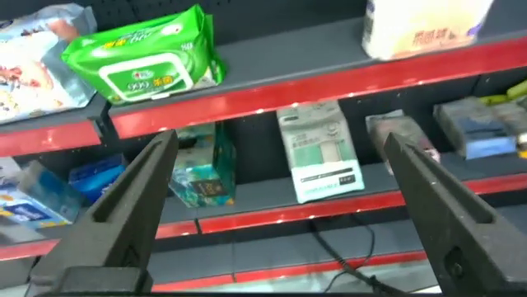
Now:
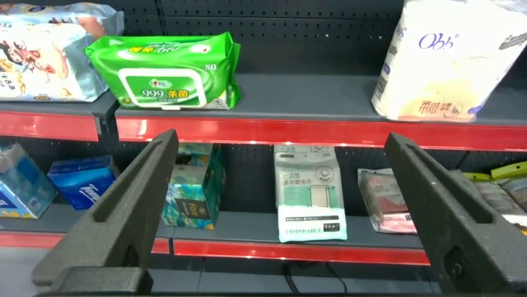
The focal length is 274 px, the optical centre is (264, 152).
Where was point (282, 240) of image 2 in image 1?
[300, 201]
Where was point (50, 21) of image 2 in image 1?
[22, 33]
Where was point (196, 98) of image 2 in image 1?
[181, 81]
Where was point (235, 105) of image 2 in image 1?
[223, 79]
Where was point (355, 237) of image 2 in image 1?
[372, 184]
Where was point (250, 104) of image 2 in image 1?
[239, 75]
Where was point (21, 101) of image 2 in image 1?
[19, 121]
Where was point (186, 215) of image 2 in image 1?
[205, 195]
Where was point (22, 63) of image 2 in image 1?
[8, 83]
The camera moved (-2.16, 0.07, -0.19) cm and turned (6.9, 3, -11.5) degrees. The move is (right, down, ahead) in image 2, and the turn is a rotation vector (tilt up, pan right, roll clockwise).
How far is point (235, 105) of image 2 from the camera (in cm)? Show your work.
Match in image 1: (223, 79)
Lens distortion: small
Corrected for the turn = (223, 79) rotated by (-6.9, -3, 11.5) degrees = (221, 105)
Disparity in x = 221 - 235 = -14 px
Pixels from centre = 221 - 264 = -43 px
Depth = (focal length · move right - pixels from centre · move ahead) / disparity = (274 · (-2.16) - (-43) · (-0.19)) / (-14) = (-591.84 - 8.17) / (-14) = -600.01 / (-14) = 42.9 cm
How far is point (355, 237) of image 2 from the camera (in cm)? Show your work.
Match in image 1: (372, 184)
Lens distortion: small
Corrected for the turn = (372, 184) rotated by (-6.9, -3, 11.5) degrees = (347, 237)
Disparity in x = 347 - 355 = -8 px, too small to triangulate
Depth ≈ 70.0 cm
